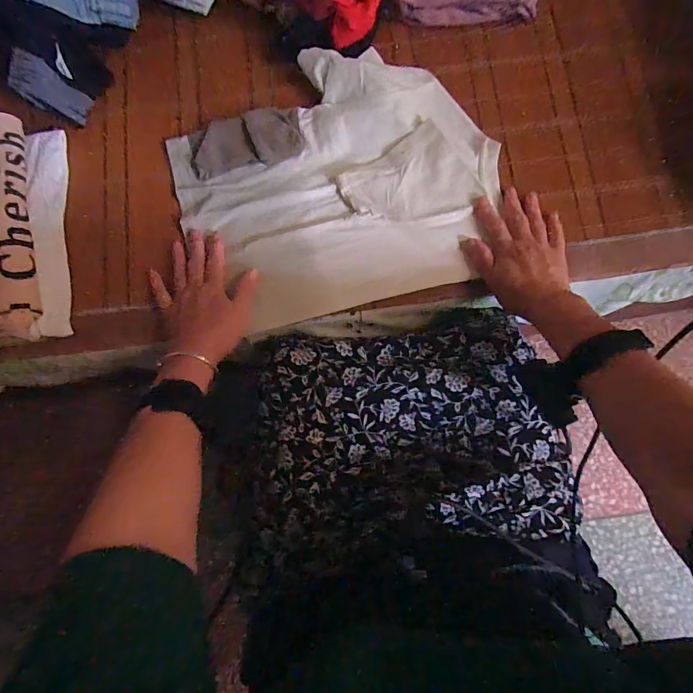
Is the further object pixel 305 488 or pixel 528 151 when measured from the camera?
pixel 528 151

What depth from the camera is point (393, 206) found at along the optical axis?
499 mm

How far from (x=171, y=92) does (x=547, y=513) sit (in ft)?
2.32

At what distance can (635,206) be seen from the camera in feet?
1.67

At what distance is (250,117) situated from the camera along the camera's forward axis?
1.709 ft

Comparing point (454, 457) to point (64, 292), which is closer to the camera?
point (454, 457)

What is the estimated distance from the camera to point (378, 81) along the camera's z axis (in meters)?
0.51

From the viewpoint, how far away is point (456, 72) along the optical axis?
1.827 feet

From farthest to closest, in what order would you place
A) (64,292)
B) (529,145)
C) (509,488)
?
1. (529,145)
2. (64,292)
3. (509,488)

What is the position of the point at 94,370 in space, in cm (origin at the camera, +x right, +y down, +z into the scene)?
(-31.8, 3.1, 50.2)

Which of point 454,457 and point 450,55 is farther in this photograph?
point 450,55

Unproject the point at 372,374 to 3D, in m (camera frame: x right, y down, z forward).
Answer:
(0.029, 0.031, 0.443)

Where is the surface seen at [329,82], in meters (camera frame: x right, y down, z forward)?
(-0.022, -0.341, 0.513)

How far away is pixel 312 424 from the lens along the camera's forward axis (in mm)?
432

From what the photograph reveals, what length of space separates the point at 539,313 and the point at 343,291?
0.730 ft

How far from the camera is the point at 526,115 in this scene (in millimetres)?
541

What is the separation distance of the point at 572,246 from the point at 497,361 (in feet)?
0.65

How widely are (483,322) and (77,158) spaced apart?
570 millimetres

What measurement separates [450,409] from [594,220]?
31.3 centimetres

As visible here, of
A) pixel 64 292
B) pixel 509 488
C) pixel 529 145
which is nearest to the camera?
pixel 509 488

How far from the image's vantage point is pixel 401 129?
51.6 cm

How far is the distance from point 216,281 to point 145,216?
142 mm

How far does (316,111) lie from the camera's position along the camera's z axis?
520 millimetres
